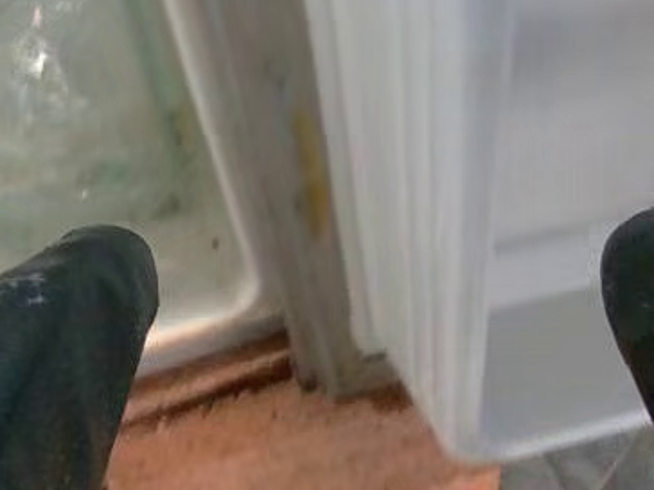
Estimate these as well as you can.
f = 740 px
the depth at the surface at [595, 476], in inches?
23.7
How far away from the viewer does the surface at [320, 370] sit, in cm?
37.8
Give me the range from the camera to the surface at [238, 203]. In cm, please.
28.3
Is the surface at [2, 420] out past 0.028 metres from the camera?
yes
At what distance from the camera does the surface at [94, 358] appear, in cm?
8.0
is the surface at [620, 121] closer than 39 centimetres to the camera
yes
